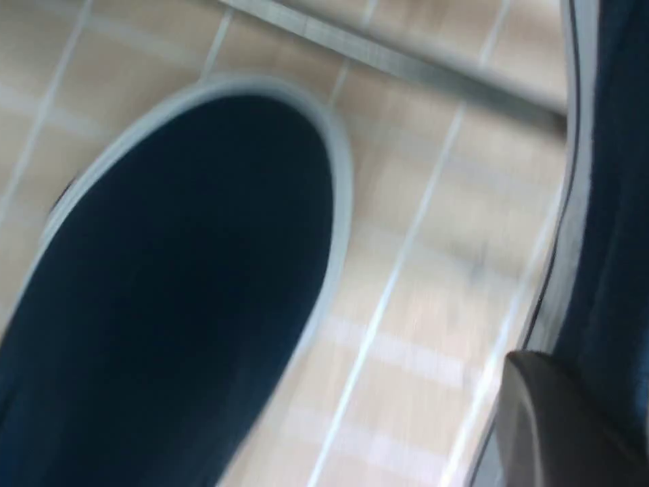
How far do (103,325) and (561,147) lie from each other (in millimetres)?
189

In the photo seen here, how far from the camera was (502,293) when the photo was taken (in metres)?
0.242

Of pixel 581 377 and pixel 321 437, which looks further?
pixel 321 437

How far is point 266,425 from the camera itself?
23.3 centimetres

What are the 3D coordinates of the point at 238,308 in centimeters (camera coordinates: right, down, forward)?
(-3.3, 2.5, 23.2)

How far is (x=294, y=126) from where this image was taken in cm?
23.7

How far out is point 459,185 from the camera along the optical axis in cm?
24.1

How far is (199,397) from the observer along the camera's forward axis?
23.0cm

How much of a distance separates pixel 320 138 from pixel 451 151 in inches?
2.03

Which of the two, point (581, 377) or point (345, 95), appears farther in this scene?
point (345, 95)

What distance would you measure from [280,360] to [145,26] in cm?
13.8

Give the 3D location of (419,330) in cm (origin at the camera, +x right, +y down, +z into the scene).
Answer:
(3.7, 3.4, 23.9)

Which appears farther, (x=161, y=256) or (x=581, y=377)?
(x=161, y=256)

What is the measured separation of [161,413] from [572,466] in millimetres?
176

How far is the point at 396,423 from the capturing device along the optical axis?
0.780 feet

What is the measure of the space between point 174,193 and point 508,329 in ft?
0.456

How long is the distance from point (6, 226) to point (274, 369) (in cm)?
11.4

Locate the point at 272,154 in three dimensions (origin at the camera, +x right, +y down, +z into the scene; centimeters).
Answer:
(-2.0, -3.4, 23.5)

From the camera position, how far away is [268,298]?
0.765 ft

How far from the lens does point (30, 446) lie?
22.3cm

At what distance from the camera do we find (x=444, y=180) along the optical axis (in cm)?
24.1
